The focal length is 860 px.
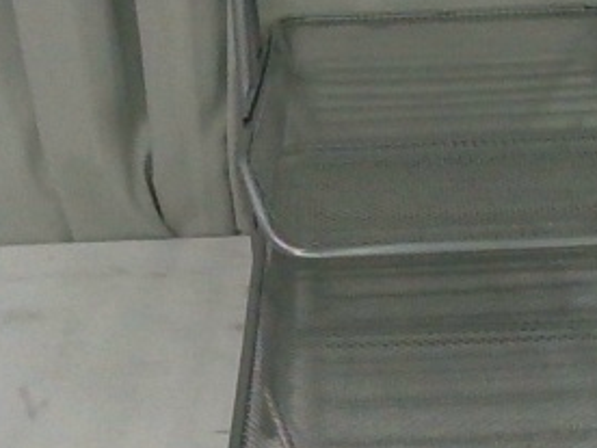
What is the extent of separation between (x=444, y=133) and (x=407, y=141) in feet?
0.10

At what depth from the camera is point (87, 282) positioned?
699 mm

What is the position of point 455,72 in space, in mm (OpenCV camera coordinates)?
(125, -119, 692)

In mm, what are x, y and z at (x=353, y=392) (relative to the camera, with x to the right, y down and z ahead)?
(36, 111, 557)

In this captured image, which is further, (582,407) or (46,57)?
(46,57)

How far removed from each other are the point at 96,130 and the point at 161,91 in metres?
0.06

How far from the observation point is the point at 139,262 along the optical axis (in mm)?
723

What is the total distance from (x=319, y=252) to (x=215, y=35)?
311 mm

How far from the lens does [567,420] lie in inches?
20.45

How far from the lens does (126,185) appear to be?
0.71m

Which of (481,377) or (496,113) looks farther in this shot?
(496,113)

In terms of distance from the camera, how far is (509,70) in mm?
691

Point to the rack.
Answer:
(515,297)

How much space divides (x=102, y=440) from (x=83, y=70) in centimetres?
27.6

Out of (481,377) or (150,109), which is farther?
(150,109)

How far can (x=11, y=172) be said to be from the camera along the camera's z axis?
2.349ft

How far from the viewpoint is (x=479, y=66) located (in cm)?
69.0

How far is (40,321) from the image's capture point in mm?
654
